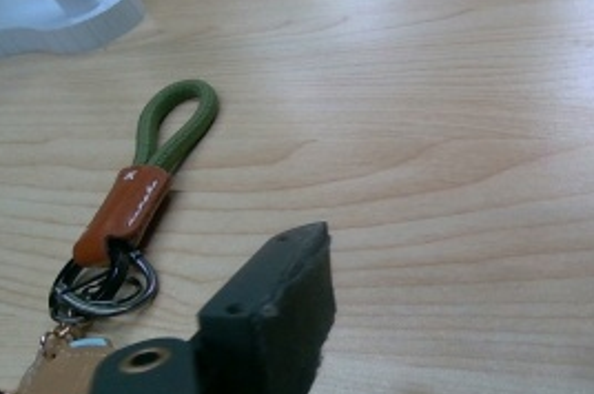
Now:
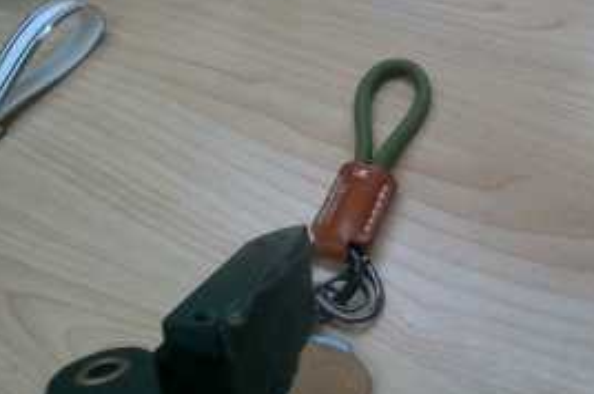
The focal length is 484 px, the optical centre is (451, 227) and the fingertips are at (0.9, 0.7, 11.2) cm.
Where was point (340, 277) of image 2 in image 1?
[101, 275]
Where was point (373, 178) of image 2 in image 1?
[141, 176]
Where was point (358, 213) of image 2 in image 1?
[122, 210]
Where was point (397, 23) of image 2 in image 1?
[194, 59]
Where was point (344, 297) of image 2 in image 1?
[109, 294]
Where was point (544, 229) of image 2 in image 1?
[329, 177]
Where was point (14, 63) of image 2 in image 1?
out of view
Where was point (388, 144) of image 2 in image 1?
[163, 149]
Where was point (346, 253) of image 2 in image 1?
[107, 249]
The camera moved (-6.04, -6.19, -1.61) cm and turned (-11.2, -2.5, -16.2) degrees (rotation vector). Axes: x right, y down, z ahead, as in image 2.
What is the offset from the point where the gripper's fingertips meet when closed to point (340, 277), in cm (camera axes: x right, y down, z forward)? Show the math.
Match in image 1: (101, 275)
Lens distortion: small
Without the rotation = (101, 275) rotated by (11.2, 2.5, 16.2) degrees = (139, 85)
Shift in x = 139 - 340 = -201 px
Pixels from centre = 139 - 451 = -312 px
Depth = (focal length × move right - pixels from centre × move ahead) / shift = (484 × (-6.04) - (-312) × (-1.61)) / (-201) = (-2923.36 - 502.32) / (-201) = -3425.68 / (-201) = 17.0 cm
Right of the camera = (x - centre x) × depth / focal length = (340 - 451) × 17.0 / 484 = -3.9 cm
Down from the camera = (y - centre y) × depth / focal length = (277 - 227) × 17.0 / 484 = 1.8 cm
Offset = (right, down, depth) - fingertips = (-3.9, 1.8, 17.0) - (0.9, 0.7, 11.2) = (-4.8, 1.1, 5.8) cm
Between the fingers? no
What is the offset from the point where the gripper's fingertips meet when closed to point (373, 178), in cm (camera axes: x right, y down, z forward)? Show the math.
Match in image 1: (141, 176)
Lens distortion: small
Without the rotation = (141, 176) rotated by (11.2, 2.5, 16.2) degrees = (193, -5)
Shift in y = -5 - 178 = -183 px
Pixels from centre = -5 - 227 = -232 px
Depth = (focal length × move down - pixels from centre × move ahead) / shift = (484 × (-6.19) - (-232) × (-1.61)) / (-183) = (-2995.96 - 373.52) / (-183) = -3369.48 / (-183) = 18.4 cm
Right of the camera = (x - centre x) × depth / focal length = (373 - 451) × 18.4 / 484 = -3.0 cm
Down from the camera = (y - centre y) × depth / focal length = (178 - 227) × 18.4 / 484 = -1.9 cm
Offset = (right, down, depth) - fingertips = (-3.0, -1.9, 18.4) - (0.9, 0.7, 11.2) = (-3.9, -2.6, 7.2) cm
Between the fingers? no
